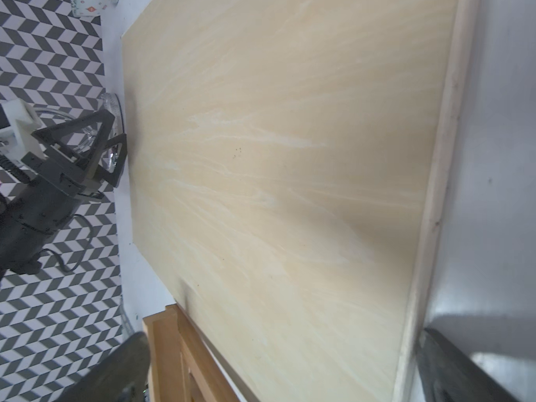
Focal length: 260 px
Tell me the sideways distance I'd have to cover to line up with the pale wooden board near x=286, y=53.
0.5 in right
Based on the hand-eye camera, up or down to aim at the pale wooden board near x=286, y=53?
up
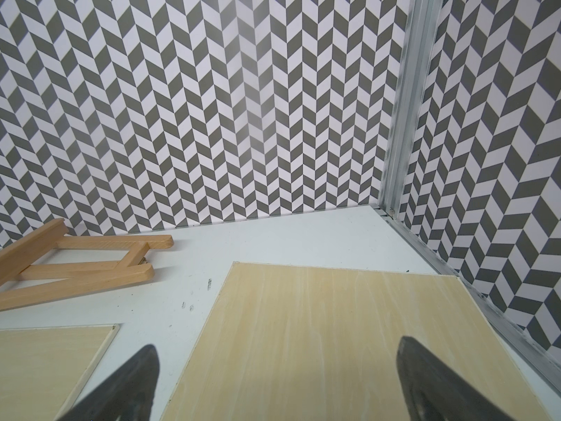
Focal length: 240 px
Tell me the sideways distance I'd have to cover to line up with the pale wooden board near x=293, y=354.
1.5 in right
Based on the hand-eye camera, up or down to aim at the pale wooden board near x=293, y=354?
down
